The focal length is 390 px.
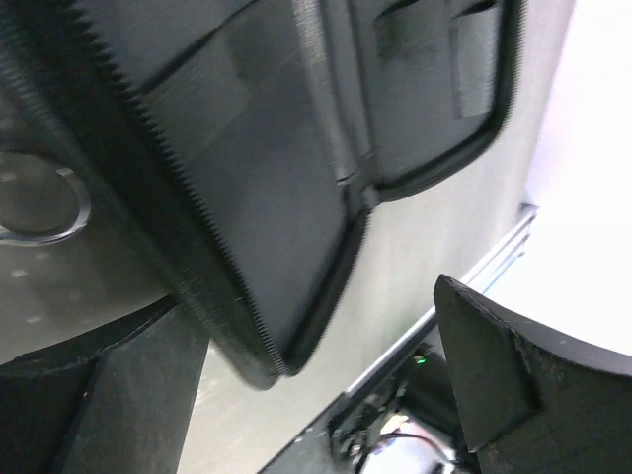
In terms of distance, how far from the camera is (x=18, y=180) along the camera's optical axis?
0.096m

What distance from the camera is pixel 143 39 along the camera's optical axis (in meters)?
0.097

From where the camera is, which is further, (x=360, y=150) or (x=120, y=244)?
(x=360, y=150)

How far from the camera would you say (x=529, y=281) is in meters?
0.573

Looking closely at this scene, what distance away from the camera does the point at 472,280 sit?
0.430 metres

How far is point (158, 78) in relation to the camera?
0.101m

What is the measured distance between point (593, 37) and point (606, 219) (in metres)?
0.213

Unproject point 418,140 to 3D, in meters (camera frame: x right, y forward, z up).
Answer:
(0.052, 0.206, 0.052)

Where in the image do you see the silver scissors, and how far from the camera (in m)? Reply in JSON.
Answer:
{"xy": [39, 202], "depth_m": 0.101}

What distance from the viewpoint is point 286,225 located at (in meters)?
0.154

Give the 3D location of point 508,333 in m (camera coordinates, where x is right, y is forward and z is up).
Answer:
(0.044, 0.090, -0.023)

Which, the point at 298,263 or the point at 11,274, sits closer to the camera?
the point at 11,274

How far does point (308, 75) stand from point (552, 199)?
47.3cm

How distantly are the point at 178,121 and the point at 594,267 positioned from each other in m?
0.561

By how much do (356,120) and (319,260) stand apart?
0.213 ft

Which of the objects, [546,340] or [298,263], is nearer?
[546,340]

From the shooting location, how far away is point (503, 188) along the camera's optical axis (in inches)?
15.33

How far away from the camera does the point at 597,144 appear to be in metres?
0.439
